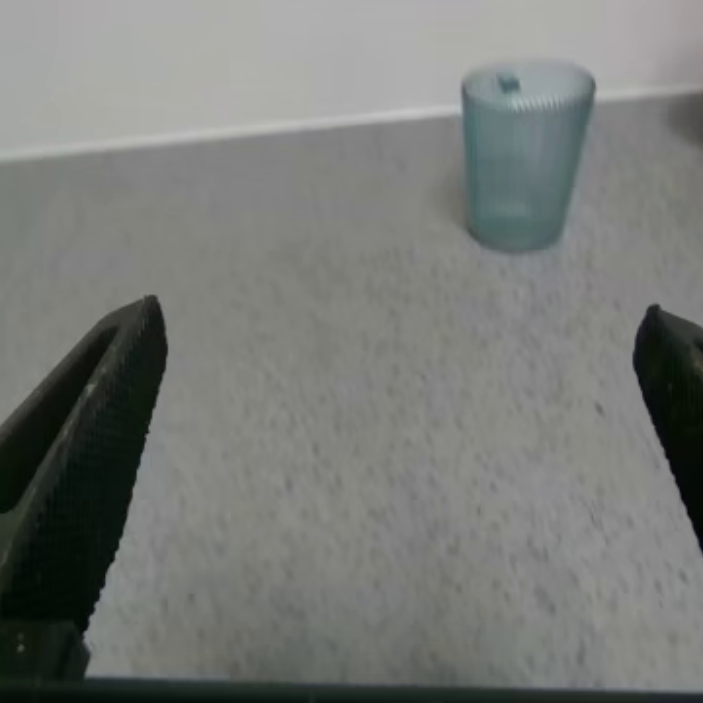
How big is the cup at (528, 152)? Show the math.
Actual size ~ 13.5 cm
Edges: (528, 61), (528, 250)
Size in the image = 250 - 61 = 189 px
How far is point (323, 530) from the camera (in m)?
0.309
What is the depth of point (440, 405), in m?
0.360
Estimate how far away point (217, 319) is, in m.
0.438
